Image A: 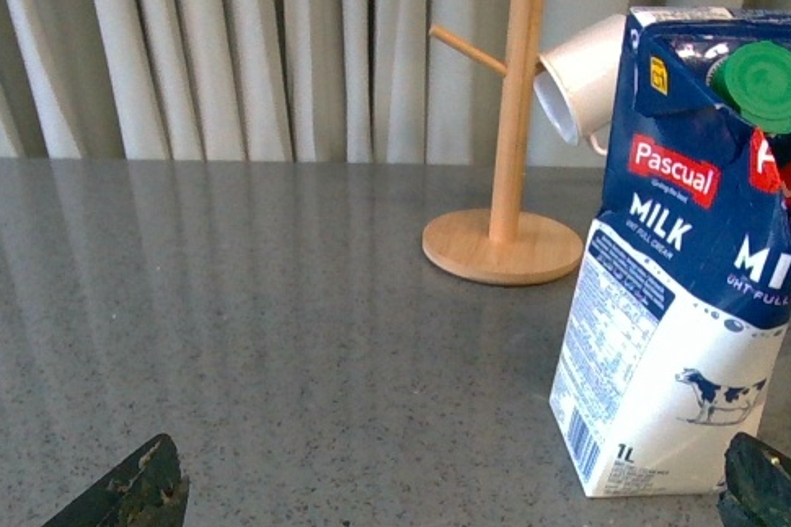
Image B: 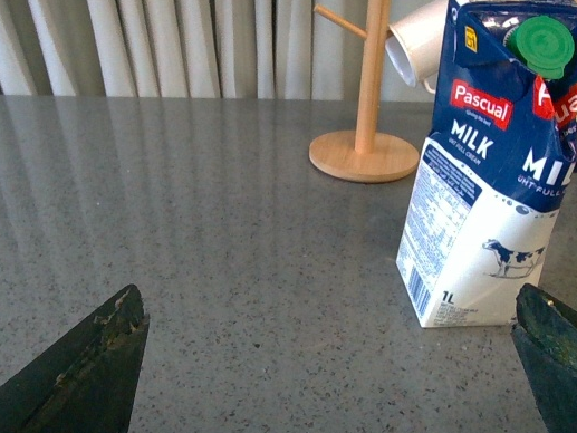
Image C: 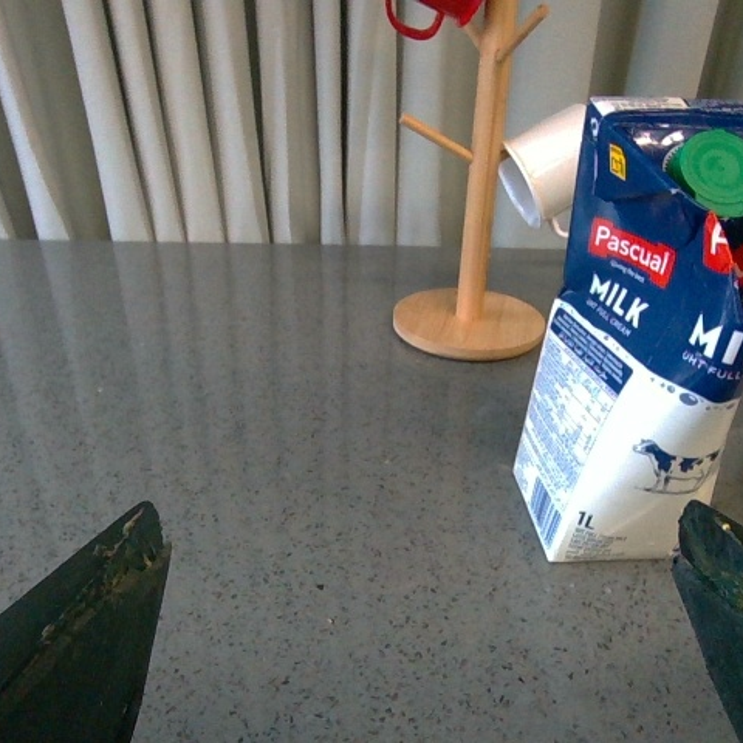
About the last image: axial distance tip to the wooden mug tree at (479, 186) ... 39.6 cm.
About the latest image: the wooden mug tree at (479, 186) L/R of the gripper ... Right.
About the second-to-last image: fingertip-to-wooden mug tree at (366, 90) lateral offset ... Right 8.3 cm.
